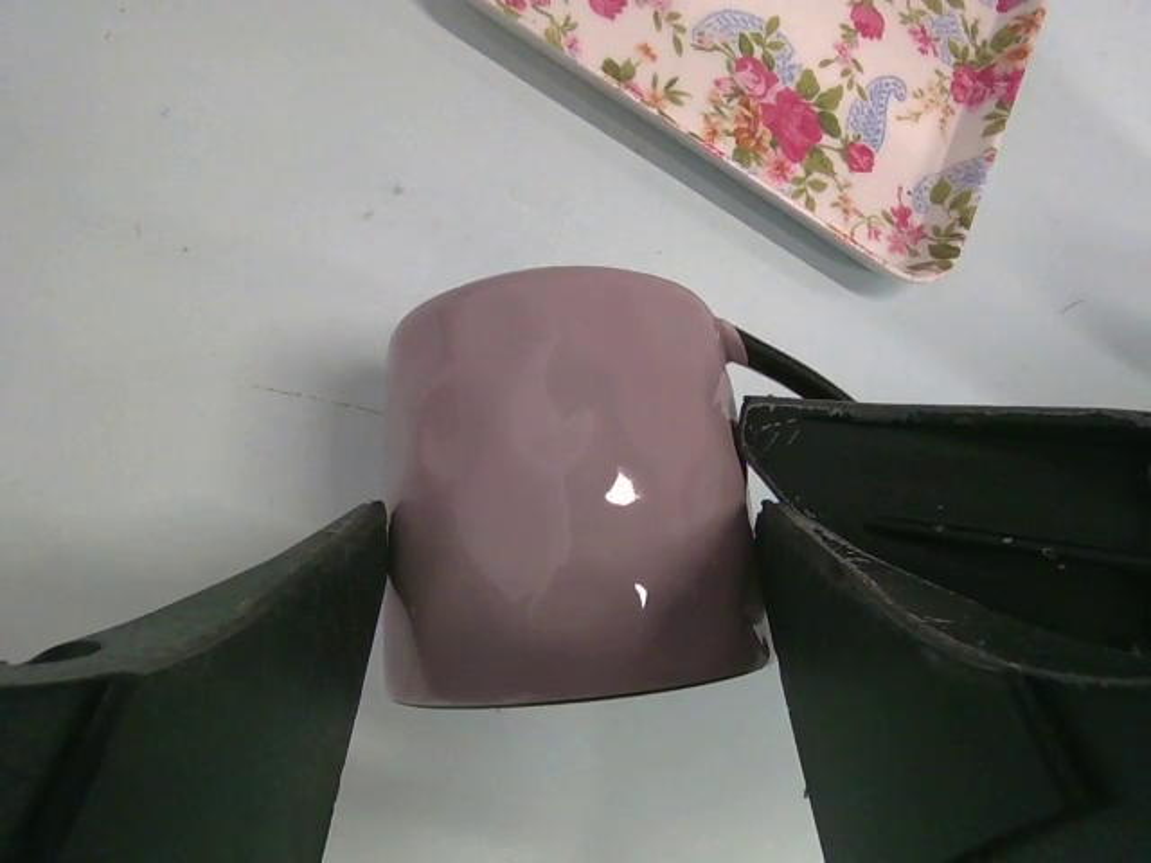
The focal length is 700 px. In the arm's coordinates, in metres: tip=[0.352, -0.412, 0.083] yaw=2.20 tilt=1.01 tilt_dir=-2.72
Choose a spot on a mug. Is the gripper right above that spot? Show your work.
Mug: pixel (565, 486)
Spot straight below the gripper: (572, 520)
Error right in the picture ≈ -0.007 m
Error up in the picture ≈ 0.008 m
Picture right, in the arm's axes = (cos(yaw), sin(yaw)) = (cos(2.20), sin(2.20)) = (-0.589, 0.808)
Picture up, in the arm's axes = (-sin(yaw), cos(yaw)) = (-0.808, -0.589)
Move = error right · picture right + error up · picture up = -0.007 · (-0.589, 0.808) + 0.008 · (-0.808, -0.589) = (-0.002, -0.010) m
Target = tip + move = (0.352, -0.412) + (-0.002, -0.010) = (0.350, -0.422) m
Length of the move = √((-0.002)² + (-0.010)²) = 0.010 m
Lined up (within 0.02 m)? 0.010 < 0.02, so yes
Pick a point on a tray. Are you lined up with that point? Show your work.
Tray: pixel (860, 112)
Spot straight below the gripper: (572, 520)
Error right in the picture ≈ 0.136 m
Error up in the picture ≈ 0.152 m
Picture right, in the arm's axes = (cos(yaw), sin(yaw)) = (cos(2.20), sin(2.20)) = (-0.589, 0.808)
Picture up, in the arm's axes = (-sin(yaw), cos(yaw)) = (-0.808, -0.589)
Move = error right · picture right + error up · picture up = 0.136 · (-0.589, 0.808) + 0.152 · (-0.808, -0.589) = (-0.203, 0.020) m
Target = tip + move = (0.352, -0.412) + (-0.203, 0.020) = (0.149, -0.392) m
Length of the move = √((-0.203)² + 0.020²) = 0.204 m
Lined up (within 0.02 m)? 0.204 ≥ 0.02, so no
